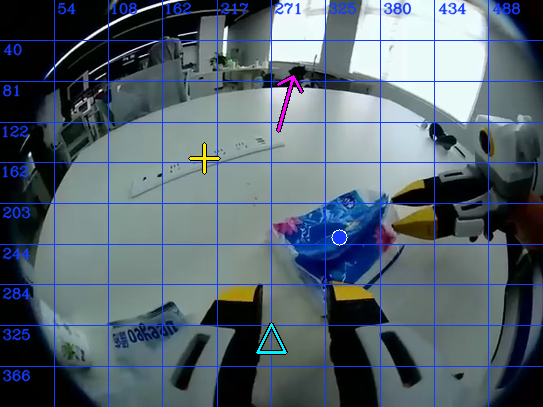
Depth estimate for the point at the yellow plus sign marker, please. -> Approximately 276 mm.
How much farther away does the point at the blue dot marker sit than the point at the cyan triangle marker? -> The point at the blue dot marker is 40 mm farther back.
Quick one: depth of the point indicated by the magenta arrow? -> Somewhere near 1899 mm.
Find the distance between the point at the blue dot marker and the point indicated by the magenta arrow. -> Approximately 2475 mm.
